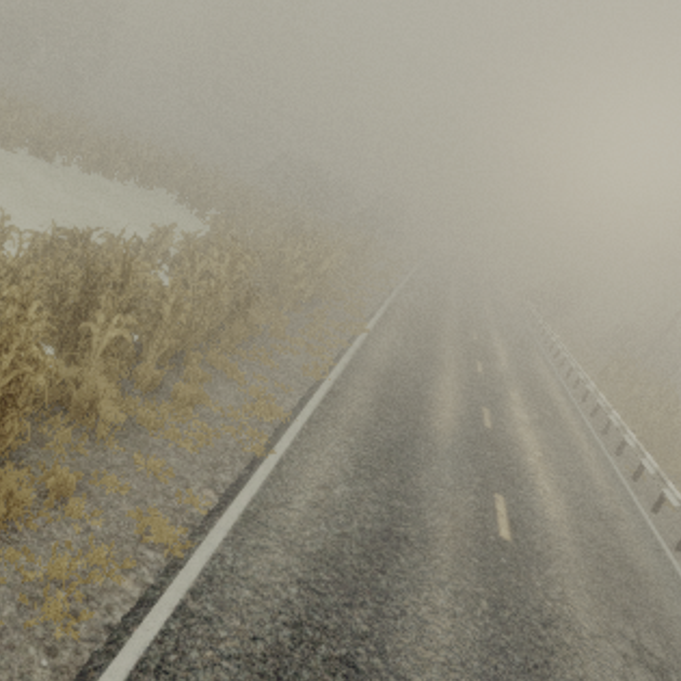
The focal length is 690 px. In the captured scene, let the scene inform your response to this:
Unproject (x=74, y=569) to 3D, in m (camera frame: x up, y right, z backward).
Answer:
(-2.15, -2.54, -6.47)

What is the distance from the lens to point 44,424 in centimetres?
865

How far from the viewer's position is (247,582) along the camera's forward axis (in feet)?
25.1

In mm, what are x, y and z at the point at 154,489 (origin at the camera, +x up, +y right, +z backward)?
(-1847, -2367, -8641)

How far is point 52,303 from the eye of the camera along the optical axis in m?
10.6

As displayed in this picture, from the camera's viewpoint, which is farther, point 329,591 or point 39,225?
point 39,225

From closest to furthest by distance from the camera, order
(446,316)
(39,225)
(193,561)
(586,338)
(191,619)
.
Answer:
(191,619), (193,561), (39,225), (446,316), (586,338)

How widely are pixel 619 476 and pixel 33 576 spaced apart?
54.0 ft

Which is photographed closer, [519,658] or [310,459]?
[519,658]

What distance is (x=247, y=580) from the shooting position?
767 centimetres

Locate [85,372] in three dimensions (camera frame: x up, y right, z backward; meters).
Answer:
(-0.46, -3.59, -9.32)

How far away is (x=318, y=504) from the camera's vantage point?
32.8 ft

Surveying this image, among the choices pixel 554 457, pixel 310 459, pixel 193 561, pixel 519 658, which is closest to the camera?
pixel 193 561

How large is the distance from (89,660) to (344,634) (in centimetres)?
278

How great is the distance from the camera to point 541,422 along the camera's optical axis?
68.2 ft

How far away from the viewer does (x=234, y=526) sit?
8521 mm

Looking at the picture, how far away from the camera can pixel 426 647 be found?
815 centimetres

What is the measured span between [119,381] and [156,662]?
5617mm

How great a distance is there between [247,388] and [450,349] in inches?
501

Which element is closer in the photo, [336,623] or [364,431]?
[336,623]

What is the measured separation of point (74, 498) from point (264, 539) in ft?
7.74
